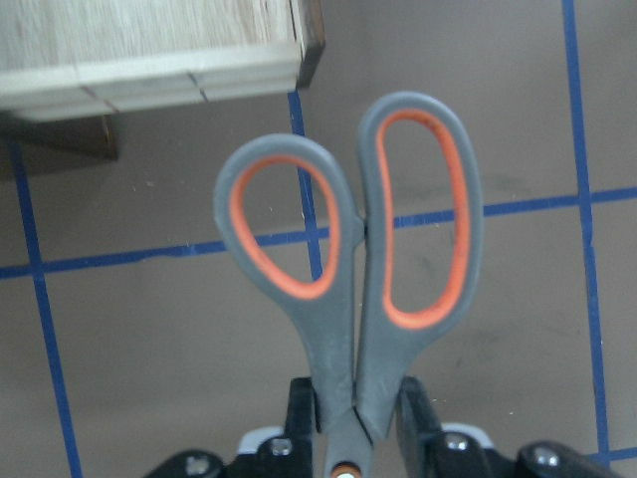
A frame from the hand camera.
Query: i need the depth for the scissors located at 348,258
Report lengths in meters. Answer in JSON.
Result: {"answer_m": 0.138}
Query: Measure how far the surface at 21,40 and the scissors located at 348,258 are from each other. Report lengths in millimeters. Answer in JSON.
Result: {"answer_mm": 245}
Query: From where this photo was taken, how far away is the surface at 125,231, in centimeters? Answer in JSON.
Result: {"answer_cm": 39.6}
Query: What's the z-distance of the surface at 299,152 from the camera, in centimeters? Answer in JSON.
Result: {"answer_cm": 13.4}
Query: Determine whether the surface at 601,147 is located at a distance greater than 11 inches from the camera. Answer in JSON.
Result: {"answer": true}
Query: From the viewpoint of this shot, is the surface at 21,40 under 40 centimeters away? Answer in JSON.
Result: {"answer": true}
